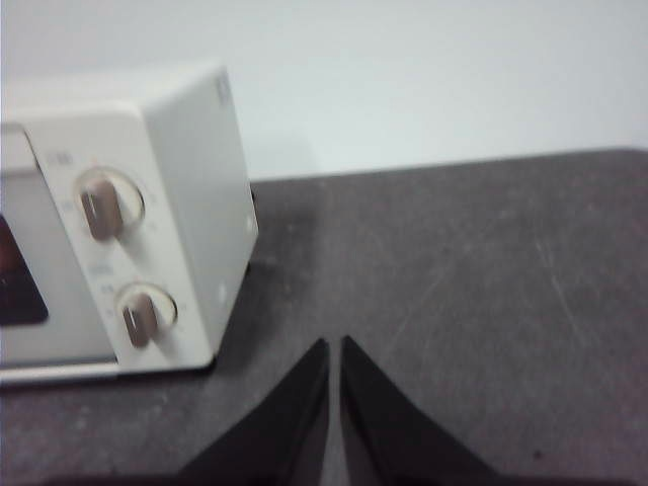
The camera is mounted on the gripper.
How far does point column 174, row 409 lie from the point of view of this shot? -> 31.6 cm
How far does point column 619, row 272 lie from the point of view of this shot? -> 42.2 cm
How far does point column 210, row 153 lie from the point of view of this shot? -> 33.6 cm
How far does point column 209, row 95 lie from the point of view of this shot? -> 34.6 cm
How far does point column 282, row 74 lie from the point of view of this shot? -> 66.1 cm
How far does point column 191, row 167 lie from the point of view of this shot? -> 29.6 cm
